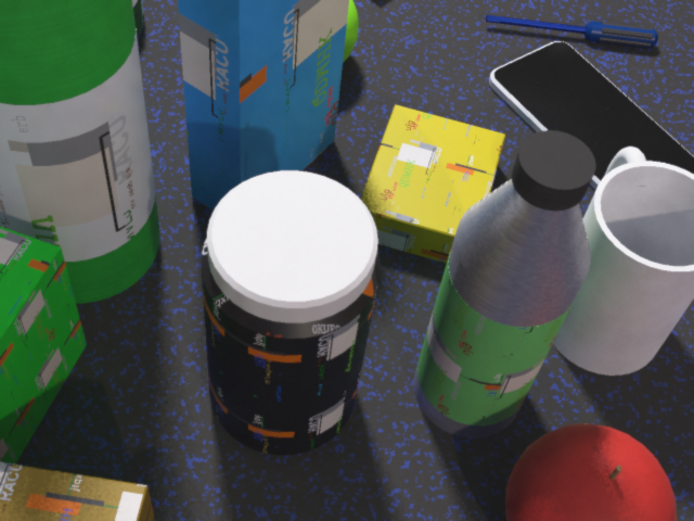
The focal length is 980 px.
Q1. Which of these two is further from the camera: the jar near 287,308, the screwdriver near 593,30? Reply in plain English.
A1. The screwdriver is deeper.

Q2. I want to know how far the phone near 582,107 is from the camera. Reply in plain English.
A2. About 64.9 cm.

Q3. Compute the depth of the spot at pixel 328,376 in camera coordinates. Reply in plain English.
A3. Approximately 43.6 cm.

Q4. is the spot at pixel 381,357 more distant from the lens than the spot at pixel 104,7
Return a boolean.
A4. true

